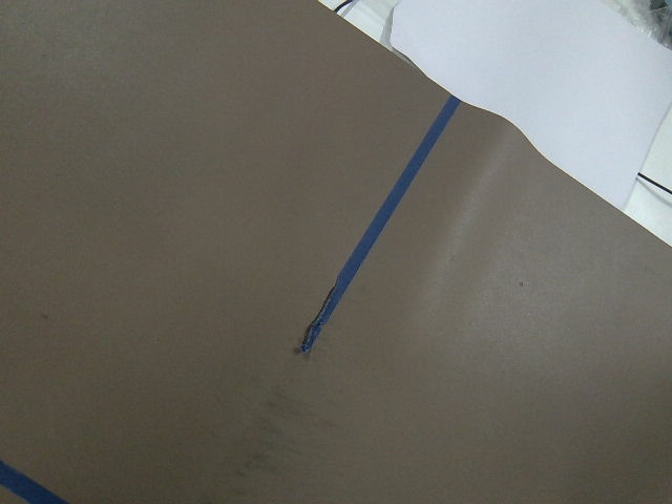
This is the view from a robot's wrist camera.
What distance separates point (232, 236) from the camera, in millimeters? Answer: Looks like 341 millimeters.
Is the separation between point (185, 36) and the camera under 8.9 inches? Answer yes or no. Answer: no
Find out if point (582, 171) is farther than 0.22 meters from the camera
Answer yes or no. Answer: yes
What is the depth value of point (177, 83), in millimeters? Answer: Approximately 364 millimeters.
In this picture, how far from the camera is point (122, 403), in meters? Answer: Depth: 0.296 meters.
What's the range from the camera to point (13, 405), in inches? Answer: Roughly 11.1 inches from the viewpoint.
